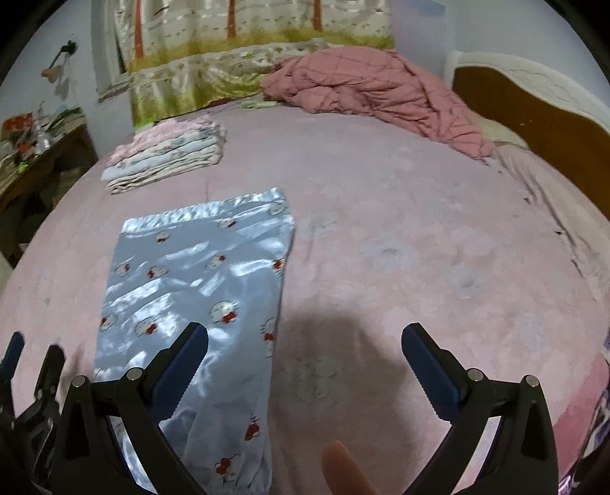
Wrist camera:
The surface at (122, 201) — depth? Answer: 43.8 centimeters
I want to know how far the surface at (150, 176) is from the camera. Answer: 48.1 centimeters
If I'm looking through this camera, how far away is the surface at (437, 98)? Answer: 63.3 centimeters
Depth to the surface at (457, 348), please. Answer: 21.6 centimeters
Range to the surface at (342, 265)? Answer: 30.4 centimeters
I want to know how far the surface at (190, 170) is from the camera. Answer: 50.5 centimeters
